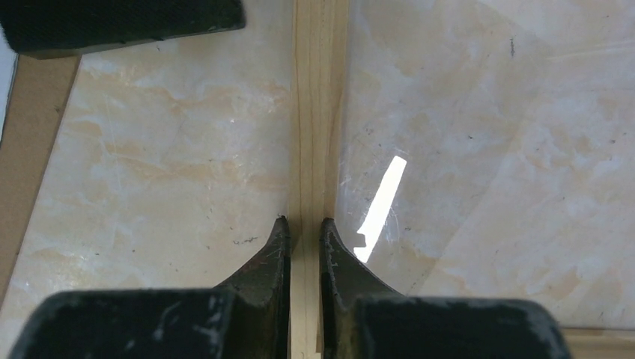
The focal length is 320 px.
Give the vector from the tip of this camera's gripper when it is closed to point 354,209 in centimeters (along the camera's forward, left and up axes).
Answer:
(0.5, -2.1, 0.7)

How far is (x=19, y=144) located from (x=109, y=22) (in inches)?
3.01

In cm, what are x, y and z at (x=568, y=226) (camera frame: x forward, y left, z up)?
(15.8, -12.4, -2.2)

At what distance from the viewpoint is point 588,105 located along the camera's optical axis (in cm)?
14.1

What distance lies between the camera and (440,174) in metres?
0.15

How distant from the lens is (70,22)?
4.27 inches

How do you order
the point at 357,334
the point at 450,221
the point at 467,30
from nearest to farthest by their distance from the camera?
the point at 357,334, the point at 467,30, the point at 450,221

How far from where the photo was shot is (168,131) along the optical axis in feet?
0.46

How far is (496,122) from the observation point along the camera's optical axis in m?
0.14

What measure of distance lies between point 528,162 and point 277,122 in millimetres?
116

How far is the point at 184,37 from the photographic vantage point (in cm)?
13.0

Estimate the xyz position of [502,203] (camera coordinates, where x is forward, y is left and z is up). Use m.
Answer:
(0.154, -0.088, -0.010)

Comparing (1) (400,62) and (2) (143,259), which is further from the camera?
(2) (143,259)

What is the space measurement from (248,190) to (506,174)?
0.12 meters

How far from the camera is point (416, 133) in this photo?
14.3cm

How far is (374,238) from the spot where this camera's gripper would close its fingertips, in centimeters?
3.4

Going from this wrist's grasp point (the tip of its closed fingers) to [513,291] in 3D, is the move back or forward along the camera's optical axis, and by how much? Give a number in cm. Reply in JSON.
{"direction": "forward", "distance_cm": 2.0}

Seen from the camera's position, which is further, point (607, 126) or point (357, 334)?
point (607, 126)

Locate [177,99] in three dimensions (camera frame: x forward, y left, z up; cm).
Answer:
(13.8, 6.0, 3.5)

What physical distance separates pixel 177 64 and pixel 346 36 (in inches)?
2.77

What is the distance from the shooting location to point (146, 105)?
138 mm

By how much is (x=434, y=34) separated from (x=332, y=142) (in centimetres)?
6.0

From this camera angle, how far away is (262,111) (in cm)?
14.0

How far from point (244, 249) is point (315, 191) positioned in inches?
1.94

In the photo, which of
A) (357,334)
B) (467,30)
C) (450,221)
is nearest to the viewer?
(357,334)

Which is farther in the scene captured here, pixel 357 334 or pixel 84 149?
pixel 84 149

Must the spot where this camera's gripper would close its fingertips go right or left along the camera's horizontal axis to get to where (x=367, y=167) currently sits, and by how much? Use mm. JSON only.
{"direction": "right", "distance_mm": 26}
